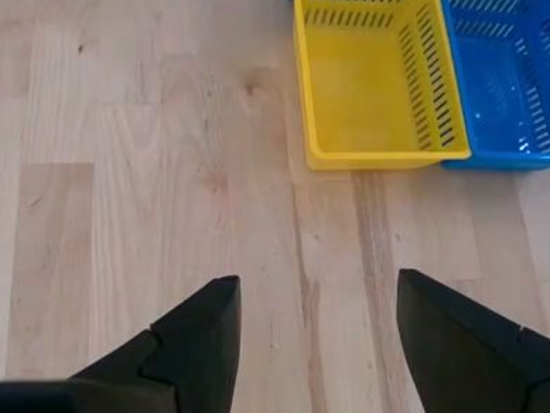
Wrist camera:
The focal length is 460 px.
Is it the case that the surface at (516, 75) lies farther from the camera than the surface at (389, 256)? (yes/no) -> yes
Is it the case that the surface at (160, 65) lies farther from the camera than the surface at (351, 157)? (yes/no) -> yes
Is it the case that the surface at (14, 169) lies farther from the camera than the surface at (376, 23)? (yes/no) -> no
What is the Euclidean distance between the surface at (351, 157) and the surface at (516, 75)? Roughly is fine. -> around 0.22 metres
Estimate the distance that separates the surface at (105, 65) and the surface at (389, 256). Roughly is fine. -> around 0.25 metres
